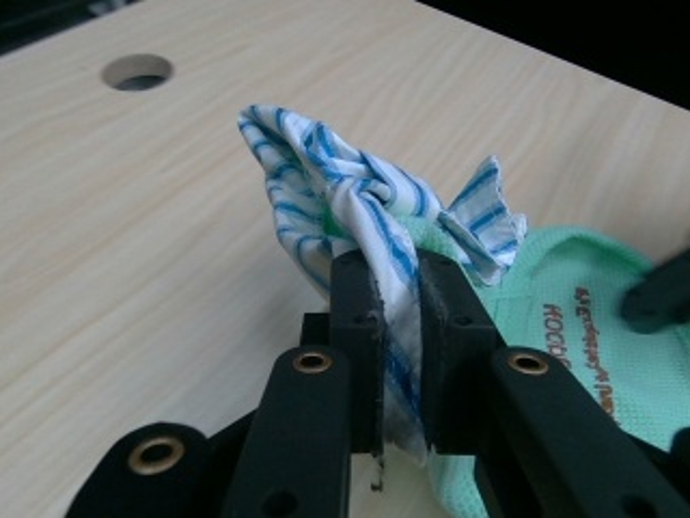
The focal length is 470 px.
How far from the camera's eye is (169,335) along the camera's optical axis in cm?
21.6

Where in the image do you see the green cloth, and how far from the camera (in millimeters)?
(635,357), 229 millimeters

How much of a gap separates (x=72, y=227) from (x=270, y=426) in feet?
0.778

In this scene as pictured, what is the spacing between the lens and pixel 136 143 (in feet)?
0.960

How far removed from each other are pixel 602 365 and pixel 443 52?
282 mm

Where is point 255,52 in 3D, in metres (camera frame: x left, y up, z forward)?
(0.070, 0.161, 0.366)

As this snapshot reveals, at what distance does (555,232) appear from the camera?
263 millimetres

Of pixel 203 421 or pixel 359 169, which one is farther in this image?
pixel 203 421

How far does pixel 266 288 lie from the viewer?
23.6 centimetres

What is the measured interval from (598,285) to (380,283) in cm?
20.3

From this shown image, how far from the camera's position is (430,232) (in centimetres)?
12.4

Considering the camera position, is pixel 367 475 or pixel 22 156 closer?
pixel 367 475

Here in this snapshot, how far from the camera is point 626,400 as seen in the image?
8.41 inches

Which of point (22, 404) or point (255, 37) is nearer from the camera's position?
point (22, 404)

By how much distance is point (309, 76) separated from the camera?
0.352 meters

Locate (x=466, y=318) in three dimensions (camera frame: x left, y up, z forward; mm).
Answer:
(-21, -10, 80)

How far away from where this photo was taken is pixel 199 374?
0.206m

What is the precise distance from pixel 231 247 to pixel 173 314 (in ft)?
0.155
